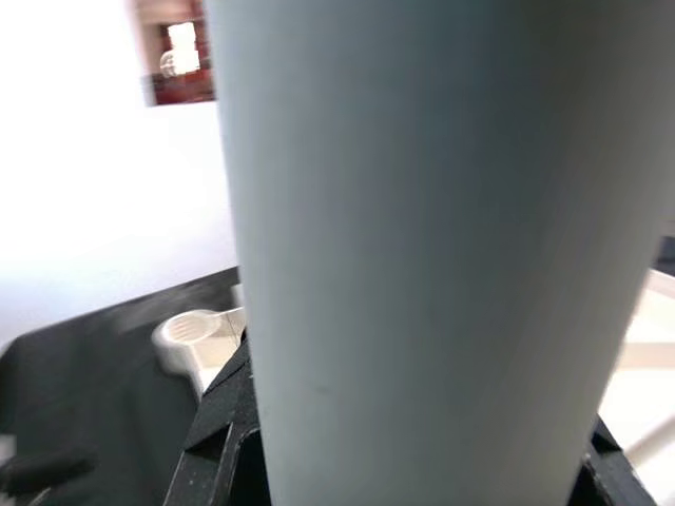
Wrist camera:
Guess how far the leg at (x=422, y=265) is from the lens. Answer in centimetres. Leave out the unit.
4.7
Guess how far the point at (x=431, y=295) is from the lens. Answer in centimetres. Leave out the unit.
4.8
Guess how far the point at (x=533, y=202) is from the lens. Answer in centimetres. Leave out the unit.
4.5
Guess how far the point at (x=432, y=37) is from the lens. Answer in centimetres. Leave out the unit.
4.0
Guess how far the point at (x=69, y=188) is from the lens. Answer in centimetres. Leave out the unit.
81.2
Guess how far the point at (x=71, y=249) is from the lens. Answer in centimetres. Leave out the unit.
83.3
